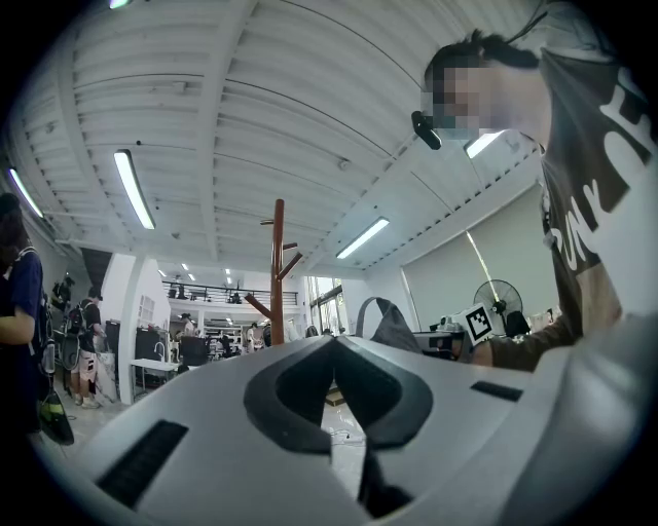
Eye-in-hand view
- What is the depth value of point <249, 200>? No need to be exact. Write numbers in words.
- One hundred eighty-one centimetres.
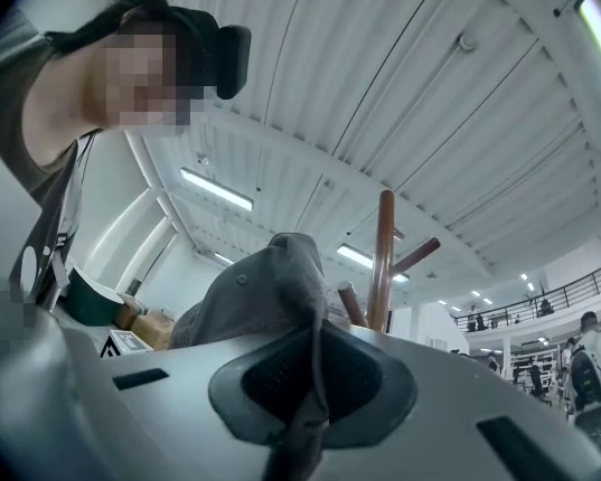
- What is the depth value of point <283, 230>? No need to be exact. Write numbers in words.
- Two hundred ninety-two centimetres.
